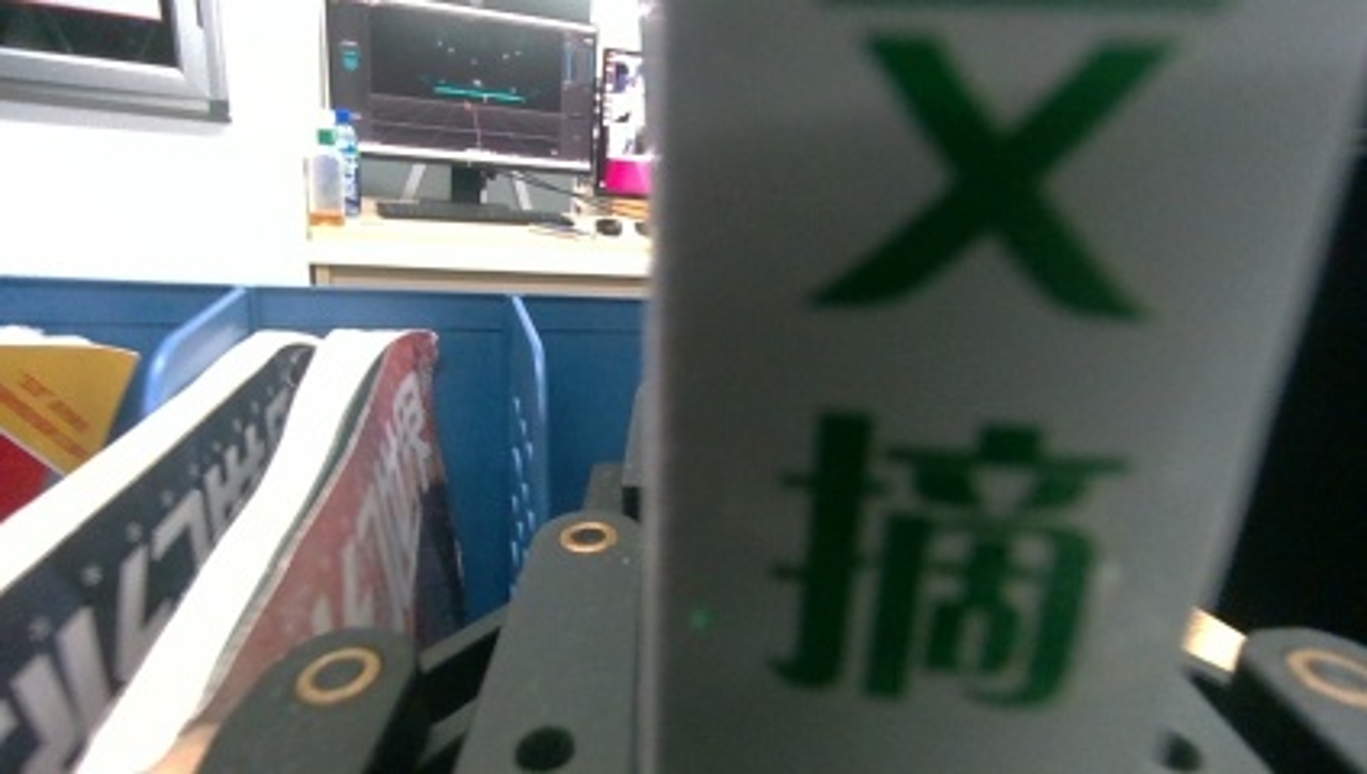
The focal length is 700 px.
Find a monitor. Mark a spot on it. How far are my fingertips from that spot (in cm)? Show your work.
Where the fingertips would meet: pixel (744, 433), depth: about 11.4 cm
Monitor: pixel (623, 153), depth: about 179.6 cm
Ahead = object depth - fingertip depth = 179.6 - 11.4 = 168.2 cm
Right of the fingertips: about -16.8 cm
Down from the fingertips: about -60.8 cm
Total distance = sqrt(ahead^2 + right^2 + down^2) = sqrt(168.2^2 + (-16.8)^2 + (-60.8)^2) = 179.6 cm
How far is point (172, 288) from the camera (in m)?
0.208
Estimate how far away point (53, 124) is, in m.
1.079
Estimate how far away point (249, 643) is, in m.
0.077
